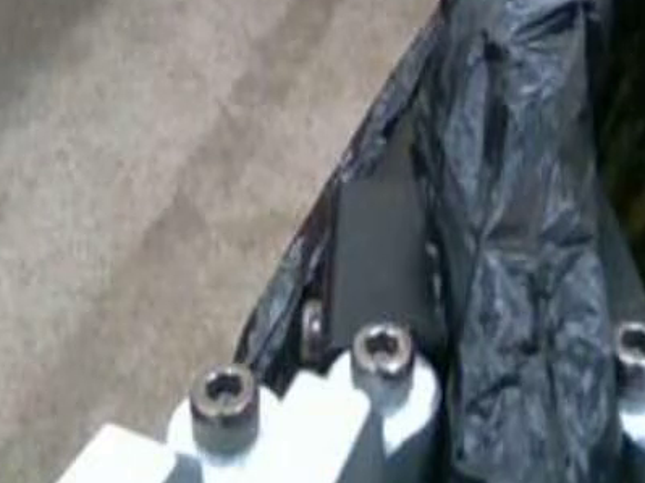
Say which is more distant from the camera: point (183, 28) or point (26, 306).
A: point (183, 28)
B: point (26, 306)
A
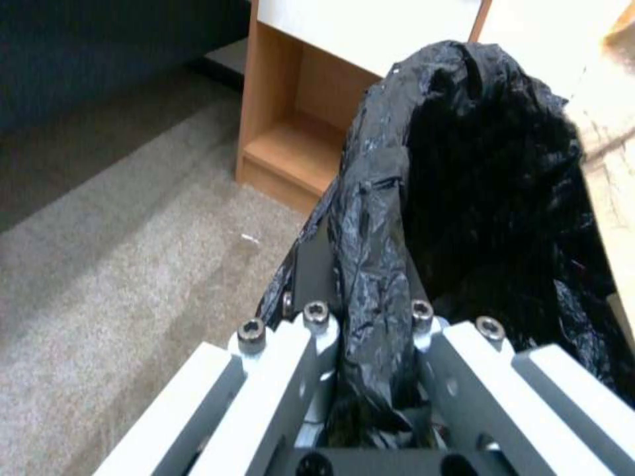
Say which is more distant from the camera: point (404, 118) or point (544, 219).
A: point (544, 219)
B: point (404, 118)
A
